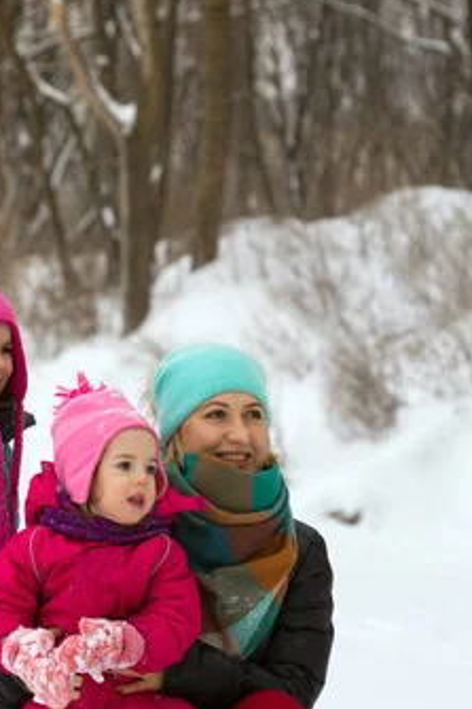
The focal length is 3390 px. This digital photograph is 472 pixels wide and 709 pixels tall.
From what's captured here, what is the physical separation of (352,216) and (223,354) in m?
17.1

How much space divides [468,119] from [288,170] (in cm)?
281

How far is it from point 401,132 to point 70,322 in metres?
11.9

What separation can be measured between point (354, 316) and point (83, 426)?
566 inches

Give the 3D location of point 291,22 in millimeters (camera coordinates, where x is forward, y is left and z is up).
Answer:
(40022, -648, 3914)

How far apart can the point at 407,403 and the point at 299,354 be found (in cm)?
178

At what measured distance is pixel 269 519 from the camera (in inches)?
237

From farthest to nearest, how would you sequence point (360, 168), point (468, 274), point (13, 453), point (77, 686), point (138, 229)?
point (360, 168), point (138, 229), point (468, 274), point (13, 453), point (77, 686)

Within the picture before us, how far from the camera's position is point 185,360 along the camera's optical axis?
6.36m

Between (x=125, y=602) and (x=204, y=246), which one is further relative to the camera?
(x=204, y=246)

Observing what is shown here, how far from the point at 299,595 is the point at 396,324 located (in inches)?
537

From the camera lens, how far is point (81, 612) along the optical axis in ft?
18.6

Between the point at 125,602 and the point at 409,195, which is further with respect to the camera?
the point at 409,195

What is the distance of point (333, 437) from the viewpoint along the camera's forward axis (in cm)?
1851

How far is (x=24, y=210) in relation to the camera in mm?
37059

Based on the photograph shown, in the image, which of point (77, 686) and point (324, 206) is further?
point (324, 206)

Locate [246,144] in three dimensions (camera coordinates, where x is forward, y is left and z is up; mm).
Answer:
(39586, -123, 2443)

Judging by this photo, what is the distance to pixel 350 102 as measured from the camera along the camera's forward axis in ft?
133

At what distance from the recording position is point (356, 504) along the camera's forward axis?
16.4m

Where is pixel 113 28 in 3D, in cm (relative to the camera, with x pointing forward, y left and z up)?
(3228, 117, 310)

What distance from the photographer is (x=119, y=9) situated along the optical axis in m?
30.7

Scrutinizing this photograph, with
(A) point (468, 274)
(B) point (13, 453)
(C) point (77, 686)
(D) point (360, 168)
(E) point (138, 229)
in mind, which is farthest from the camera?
(D) point (360, 168)

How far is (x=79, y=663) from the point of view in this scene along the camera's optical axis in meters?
5.41
